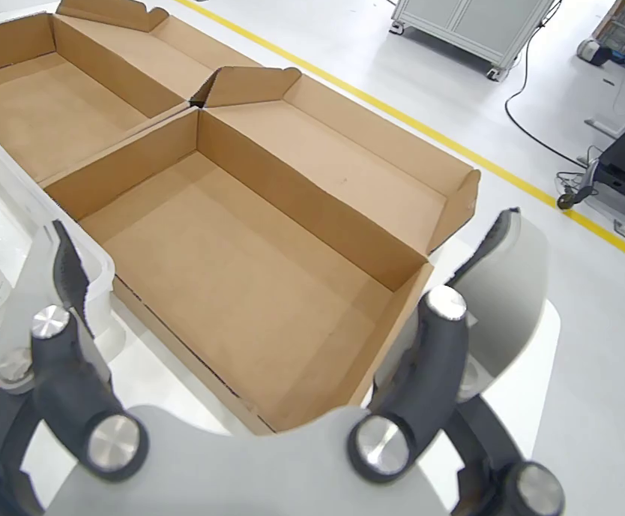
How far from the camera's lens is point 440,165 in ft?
1.77

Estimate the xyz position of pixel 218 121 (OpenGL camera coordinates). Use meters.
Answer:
(-0.115, 0.165, -0.408)

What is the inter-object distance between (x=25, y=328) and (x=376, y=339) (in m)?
0.30

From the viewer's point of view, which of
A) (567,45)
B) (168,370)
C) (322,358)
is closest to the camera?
(168,370)

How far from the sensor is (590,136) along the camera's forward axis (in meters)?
2.30

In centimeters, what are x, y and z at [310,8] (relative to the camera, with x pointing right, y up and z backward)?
(-0.2, 184.6, -241.2)

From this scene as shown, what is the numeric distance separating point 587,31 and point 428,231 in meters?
5.37

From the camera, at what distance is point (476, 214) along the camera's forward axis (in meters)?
1.52

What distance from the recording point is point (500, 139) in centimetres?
194.7

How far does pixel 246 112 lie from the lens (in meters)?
0.46

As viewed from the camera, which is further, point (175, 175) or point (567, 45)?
point (567, 45)

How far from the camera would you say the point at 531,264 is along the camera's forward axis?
92 millimetres

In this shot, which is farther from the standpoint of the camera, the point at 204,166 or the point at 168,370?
the point at 204,166

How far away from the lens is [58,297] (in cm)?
8.5

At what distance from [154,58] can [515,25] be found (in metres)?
2.50

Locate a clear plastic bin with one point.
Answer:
[85,256]

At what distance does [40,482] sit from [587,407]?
134.8cm

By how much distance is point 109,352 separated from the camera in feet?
1.00
